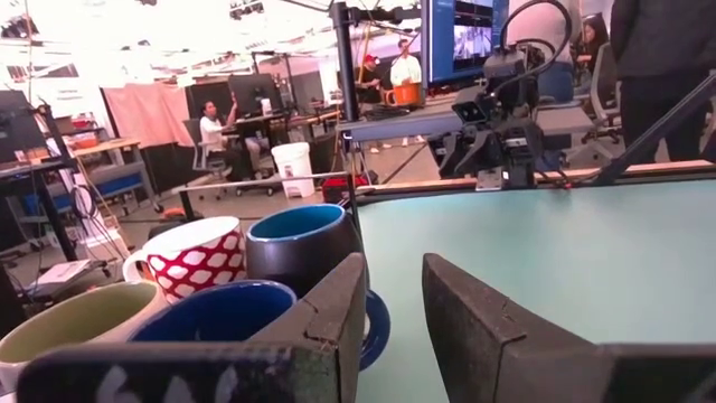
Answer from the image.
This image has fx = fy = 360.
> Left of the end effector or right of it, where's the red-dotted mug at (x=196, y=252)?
left
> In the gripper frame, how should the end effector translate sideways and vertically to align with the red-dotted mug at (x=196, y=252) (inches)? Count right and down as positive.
-6, 3
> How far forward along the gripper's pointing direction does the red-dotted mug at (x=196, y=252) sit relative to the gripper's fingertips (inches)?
7
